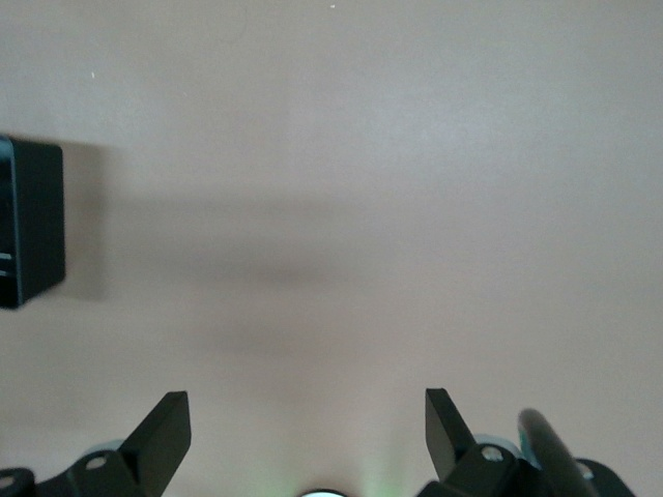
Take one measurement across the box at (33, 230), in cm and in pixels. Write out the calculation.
Real size ≈ 22.2 cm
Edge pixels: (33, 141), (33, 297)
Size in pixels = 297 - 141 = 156 px
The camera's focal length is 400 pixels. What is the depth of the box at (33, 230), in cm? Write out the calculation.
Distance from the camera = focal length * real size / size in pixels = 400 * 22.2 / 156 = 56.9 cm
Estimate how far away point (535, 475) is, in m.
0.102
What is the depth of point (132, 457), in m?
0.113
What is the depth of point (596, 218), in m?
0.578
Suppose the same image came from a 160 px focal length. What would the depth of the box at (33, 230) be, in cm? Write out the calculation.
Distance from the camera = focal length * real size / size in pixels = 160 * 22.2 / 156 = 22.8 cm
